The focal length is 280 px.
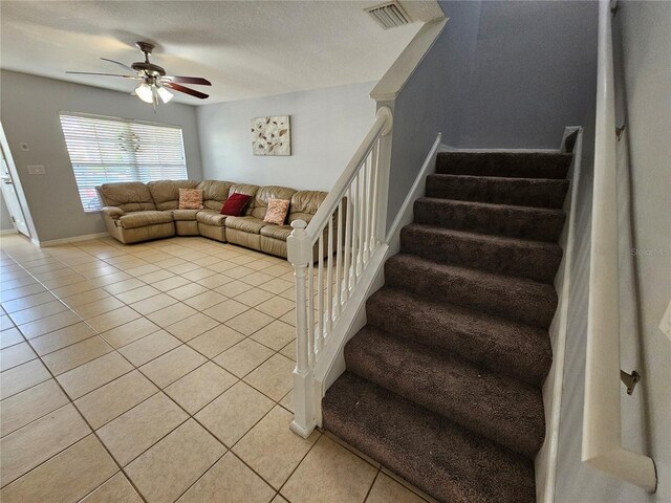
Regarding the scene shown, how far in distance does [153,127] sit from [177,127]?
0.45 meters

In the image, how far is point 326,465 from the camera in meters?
1.34

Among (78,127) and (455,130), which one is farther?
(78,127)

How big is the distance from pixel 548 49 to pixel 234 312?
12.9 feet

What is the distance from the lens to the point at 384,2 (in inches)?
73.4

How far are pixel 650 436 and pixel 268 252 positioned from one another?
4.04m

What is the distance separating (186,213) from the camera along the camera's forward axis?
16.6 feet

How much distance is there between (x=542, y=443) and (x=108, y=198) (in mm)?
6160

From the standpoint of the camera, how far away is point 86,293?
2969 millimetres

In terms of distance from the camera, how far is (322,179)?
459 cm

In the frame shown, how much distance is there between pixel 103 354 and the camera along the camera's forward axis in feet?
6.81

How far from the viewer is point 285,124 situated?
472 centimetres

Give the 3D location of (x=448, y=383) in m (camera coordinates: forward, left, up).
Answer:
(1.33, -0.53, -0.62)

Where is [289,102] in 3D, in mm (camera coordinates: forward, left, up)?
(4625, 743, 2434)

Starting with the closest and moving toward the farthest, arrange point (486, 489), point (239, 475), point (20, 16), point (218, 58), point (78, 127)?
point (486, 489)
point (239, 475)
point (20, 16)
point (218, 58)
point (78, 127)

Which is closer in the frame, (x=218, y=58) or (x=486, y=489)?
(x=486, y=489)

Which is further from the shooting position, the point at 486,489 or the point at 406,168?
the point at 406,168

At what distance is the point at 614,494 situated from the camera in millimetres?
618

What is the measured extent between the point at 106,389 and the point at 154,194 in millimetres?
4480

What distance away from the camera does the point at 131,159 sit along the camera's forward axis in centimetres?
525

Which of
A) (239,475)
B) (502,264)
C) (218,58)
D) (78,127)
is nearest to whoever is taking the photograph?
(239,475)

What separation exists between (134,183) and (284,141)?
2.86 metres

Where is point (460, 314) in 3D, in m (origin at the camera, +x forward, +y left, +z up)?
(1.56, -0.69, -0.35)
